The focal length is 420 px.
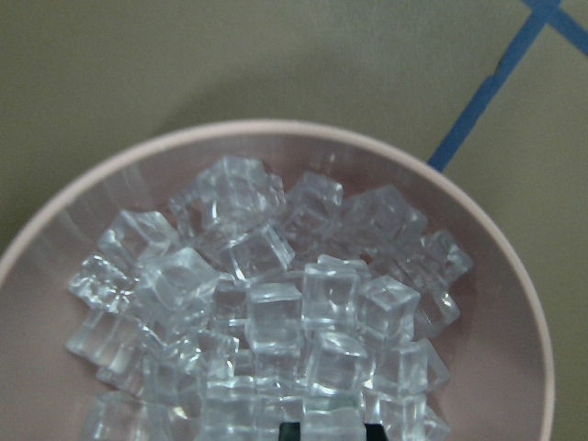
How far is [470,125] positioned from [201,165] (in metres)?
0.15

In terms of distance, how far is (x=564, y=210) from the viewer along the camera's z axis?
9.61 inches

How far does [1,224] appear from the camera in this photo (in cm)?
22.1

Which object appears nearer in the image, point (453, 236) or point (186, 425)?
point (453, 236)

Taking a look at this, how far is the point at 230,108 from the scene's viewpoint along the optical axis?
222 mm

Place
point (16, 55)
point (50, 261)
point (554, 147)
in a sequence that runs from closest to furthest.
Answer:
1. point (50, 261)
2. point (16, 55)
3. point (554, 147)

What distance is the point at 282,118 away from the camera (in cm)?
22.5

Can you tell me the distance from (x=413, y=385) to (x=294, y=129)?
0.12m

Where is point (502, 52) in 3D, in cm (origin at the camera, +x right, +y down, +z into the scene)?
(11.2, -9.0, 22.9)

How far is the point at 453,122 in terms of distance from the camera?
9.13 inches

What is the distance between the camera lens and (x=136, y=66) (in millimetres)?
216

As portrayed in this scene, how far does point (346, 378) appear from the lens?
0.18 meters

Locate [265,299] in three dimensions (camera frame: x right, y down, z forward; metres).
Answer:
(-0.012, 0.033, 0.174)

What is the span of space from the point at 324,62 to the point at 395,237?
0.344ft

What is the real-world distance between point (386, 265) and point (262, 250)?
5.3 centimetres

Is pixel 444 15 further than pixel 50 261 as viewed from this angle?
Yes

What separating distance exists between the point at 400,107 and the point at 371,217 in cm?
8.5

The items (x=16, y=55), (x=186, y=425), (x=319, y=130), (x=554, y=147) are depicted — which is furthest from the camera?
(x=554, y=147)

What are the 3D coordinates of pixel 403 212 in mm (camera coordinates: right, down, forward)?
(43, -3, 168)

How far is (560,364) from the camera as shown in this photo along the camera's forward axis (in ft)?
0.85

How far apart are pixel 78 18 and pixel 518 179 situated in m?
0.25

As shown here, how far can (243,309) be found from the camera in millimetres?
182

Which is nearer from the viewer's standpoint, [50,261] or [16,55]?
[50,261]
